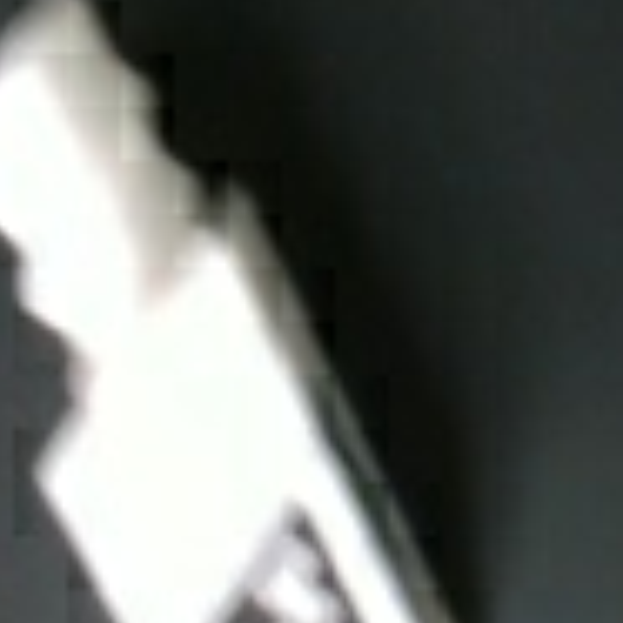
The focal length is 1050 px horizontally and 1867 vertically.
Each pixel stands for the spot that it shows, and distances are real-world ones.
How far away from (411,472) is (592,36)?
1.95 inches

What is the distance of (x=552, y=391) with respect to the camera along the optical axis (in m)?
0.172

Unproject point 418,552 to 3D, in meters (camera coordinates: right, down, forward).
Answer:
(0.018, 0.023, 0.175)

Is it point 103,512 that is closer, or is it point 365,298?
point 103,512

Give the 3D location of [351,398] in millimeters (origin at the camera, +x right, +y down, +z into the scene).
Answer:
(7, 8, 173)

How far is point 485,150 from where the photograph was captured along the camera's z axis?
0.552 ft

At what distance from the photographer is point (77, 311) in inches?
5.88

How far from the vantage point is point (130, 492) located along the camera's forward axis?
0.147m

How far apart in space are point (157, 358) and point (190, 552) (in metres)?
0.016

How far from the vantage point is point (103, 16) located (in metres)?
0.169

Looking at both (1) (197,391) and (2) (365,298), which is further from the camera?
(2) (365,298)

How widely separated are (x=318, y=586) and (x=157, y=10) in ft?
0.188

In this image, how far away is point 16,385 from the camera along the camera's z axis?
173mm

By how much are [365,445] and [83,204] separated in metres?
0.050

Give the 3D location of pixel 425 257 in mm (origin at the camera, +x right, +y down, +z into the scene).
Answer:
(18, -5, 171)

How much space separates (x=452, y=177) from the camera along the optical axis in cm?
16.9

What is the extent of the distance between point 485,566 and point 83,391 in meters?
0.068

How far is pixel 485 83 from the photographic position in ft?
0.549

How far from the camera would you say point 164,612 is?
149 mm
